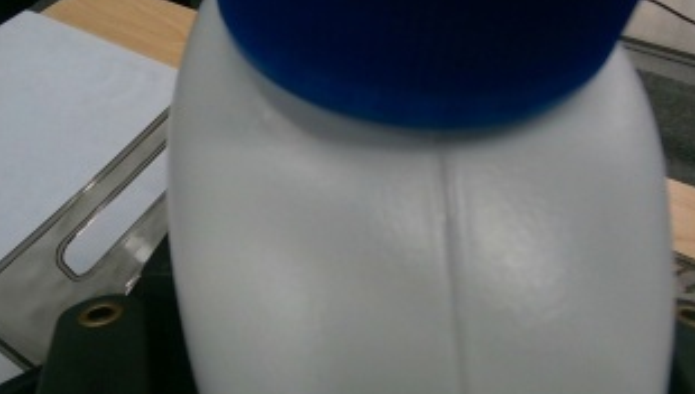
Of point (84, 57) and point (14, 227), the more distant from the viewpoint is point (84, 57).
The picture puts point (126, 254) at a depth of 24 cm.
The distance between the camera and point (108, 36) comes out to 40 cm.
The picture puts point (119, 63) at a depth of 36 cm.
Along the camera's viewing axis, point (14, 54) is 37 cm out.
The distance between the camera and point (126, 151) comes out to 21 cm.
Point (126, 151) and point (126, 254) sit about 6 cm from each other.
